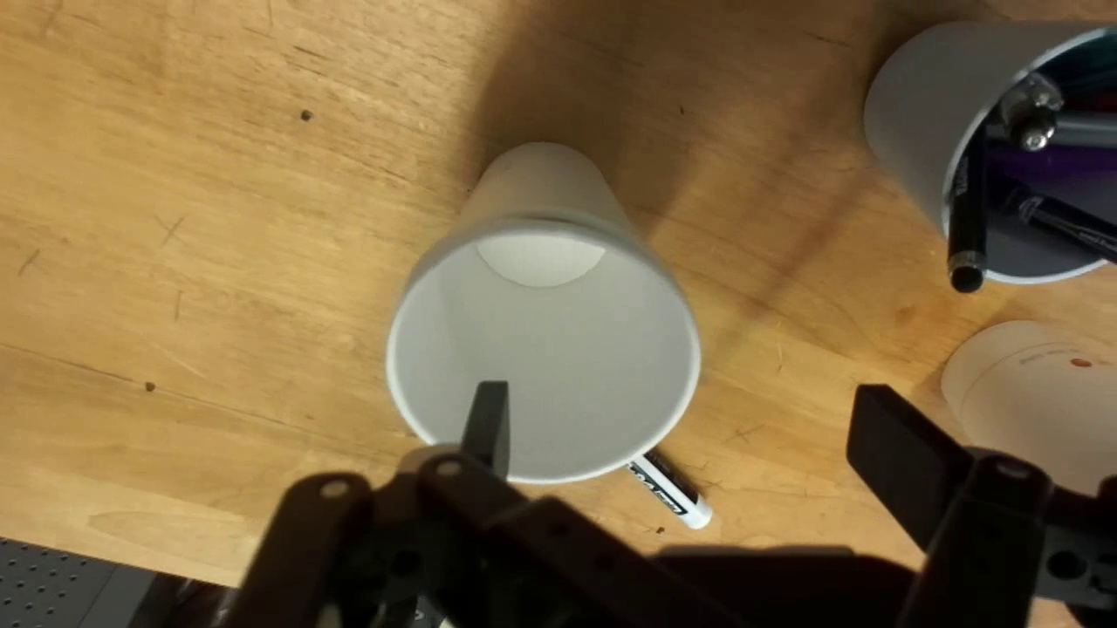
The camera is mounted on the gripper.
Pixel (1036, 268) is 8.0 cm above the tabletop.
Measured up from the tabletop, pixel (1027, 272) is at 8.2 cm.
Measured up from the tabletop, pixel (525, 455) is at 10.9 cm.
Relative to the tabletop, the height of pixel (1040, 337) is 1.8 cm.
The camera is 25.9 cm above the tabletop.
